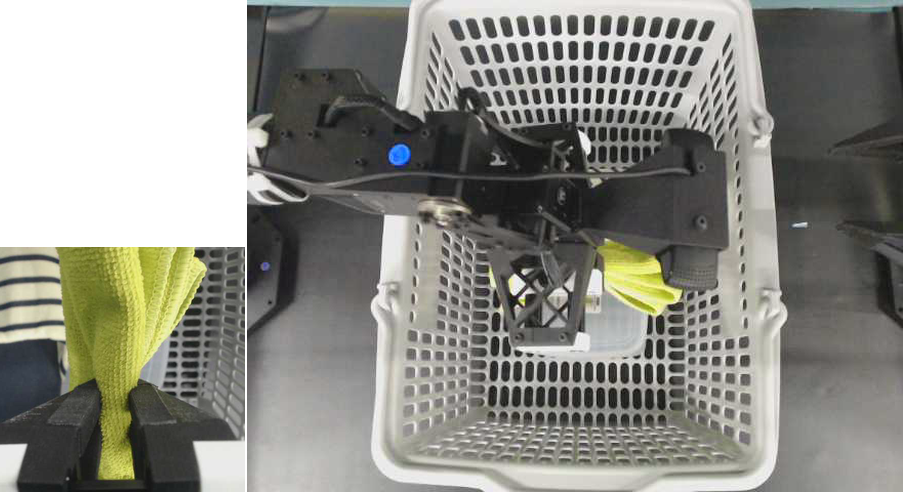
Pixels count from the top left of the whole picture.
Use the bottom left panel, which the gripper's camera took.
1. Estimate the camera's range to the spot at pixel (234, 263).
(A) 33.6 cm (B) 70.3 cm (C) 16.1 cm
A
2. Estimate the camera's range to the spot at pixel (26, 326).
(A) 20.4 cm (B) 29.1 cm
B
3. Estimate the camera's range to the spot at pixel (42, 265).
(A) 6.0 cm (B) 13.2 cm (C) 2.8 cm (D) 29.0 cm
D
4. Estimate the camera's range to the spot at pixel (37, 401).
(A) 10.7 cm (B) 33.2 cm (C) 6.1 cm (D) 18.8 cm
B
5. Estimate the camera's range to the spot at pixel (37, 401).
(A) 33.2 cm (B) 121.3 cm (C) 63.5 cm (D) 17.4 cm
A
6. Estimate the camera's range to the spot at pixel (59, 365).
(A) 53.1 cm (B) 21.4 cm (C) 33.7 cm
C
